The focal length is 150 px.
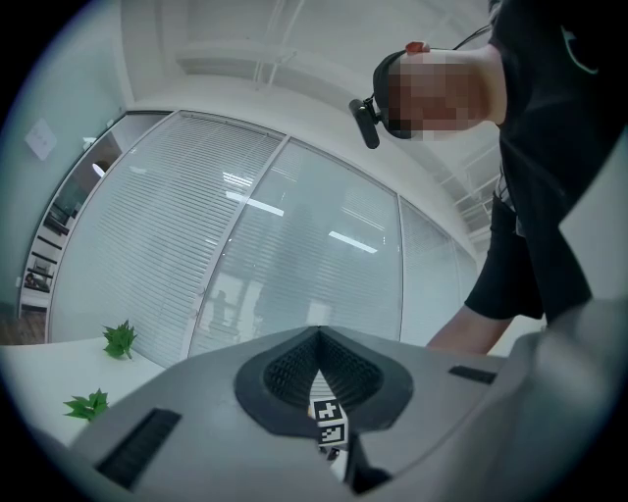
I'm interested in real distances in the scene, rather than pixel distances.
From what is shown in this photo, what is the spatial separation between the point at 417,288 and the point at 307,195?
104.3 cm

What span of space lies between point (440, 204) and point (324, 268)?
2124mm

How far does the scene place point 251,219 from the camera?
2.318 ft

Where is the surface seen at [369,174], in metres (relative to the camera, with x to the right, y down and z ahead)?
(0.485, -0.699, 1.201)

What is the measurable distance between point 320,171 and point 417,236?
1.018 m

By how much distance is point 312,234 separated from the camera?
0.804 m

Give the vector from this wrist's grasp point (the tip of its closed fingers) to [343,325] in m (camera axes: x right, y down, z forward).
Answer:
(0.136, 0.321, 0.589)

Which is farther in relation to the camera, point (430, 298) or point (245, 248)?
point (430, 298)

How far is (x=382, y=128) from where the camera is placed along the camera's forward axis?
5.283 feet

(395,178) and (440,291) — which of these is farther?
(395,178)

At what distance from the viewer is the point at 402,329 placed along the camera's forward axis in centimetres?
81.4

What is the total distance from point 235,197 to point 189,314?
1.965 ft

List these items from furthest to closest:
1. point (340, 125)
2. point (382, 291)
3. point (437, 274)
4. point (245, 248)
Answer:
point (340, 125) > point (437, 274) > point (382, 291) > point (245, 248)

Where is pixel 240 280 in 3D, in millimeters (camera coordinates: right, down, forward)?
(-326, 129, 601)

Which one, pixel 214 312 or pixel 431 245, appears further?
pixel 431 245

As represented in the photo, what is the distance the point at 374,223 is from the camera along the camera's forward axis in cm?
101.8

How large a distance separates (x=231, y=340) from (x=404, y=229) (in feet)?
4.550

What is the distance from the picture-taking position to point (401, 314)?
2.784ft

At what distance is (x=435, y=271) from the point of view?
114.5cm

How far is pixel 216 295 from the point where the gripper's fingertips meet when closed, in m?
0.622

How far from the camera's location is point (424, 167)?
1.863 metres

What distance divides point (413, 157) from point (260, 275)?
2618 millimetres

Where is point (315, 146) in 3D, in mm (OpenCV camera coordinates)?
(0, -872, 1077)

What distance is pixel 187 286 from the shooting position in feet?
1.644

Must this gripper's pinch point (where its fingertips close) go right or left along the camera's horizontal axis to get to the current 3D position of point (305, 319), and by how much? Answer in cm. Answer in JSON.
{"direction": "left", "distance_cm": 5.3}

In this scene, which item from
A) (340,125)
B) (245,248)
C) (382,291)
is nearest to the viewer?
(245,248)

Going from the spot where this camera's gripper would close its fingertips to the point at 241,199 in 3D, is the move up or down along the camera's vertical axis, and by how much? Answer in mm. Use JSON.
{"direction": "up", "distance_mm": 329}
